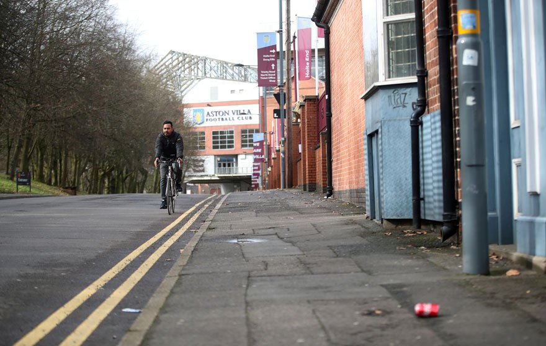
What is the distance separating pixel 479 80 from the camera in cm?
564

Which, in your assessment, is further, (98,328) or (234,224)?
(234,224)

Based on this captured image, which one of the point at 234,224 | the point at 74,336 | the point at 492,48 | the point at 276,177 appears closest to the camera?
the point at 74,336

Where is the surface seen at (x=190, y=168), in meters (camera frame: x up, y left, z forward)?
(0.52, 8.61, 74.31)

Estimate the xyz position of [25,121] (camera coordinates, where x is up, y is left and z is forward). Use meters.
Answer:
(2.58, 12.37, 35.50)

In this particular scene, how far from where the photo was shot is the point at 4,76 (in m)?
28.8

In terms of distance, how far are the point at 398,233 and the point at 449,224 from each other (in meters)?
1.52

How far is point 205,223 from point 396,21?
190 inches

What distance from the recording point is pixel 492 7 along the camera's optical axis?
696cm

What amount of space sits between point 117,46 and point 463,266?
3558 cm

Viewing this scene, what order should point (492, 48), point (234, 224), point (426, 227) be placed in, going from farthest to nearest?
point (234, 224)
point (426, 227)
point (492, 48)

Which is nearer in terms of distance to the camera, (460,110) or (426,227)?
(460,110)

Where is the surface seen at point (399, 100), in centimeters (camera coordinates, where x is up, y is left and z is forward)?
(103, -179, 1005)

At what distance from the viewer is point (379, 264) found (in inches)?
268

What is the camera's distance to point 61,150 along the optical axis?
149ft

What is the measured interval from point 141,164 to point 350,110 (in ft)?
128

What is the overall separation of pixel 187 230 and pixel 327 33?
1045 centimetres

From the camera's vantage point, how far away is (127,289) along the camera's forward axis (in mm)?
6082

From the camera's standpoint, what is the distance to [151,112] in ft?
159

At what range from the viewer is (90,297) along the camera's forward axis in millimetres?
5723

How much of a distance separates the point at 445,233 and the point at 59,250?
15.0ft

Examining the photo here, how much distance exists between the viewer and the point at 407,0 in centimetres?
1038

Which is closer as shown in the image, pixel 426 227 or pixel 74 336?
pixel 74 336
